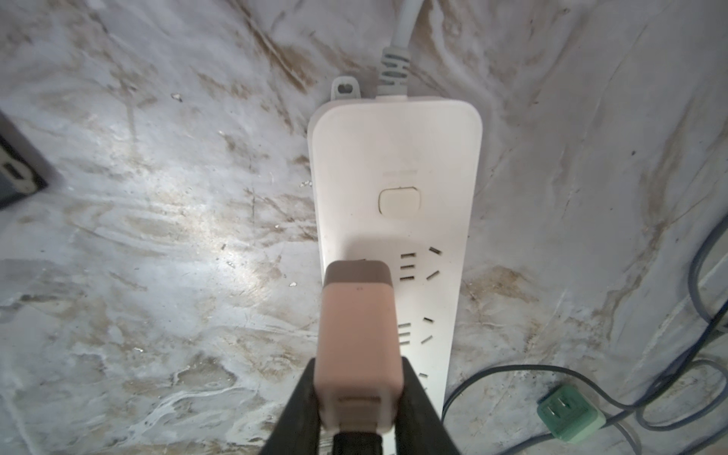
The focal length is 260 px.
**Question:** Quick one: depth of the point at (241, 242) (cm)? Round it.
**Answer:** 14 cm

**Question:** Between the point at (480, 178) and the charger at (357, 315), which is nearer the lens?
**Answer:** The charger at (357, 315)

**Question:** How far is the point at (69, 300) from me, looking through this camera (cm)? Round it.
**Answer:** 13 cm

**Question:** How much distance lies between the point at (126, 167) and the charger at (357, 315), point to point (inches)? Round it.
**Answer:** 5 in

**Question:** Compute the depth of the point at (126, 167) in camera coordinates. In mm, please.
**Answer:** 116 mm

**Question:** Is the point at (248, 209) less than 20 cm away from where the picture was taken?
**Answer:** Yes

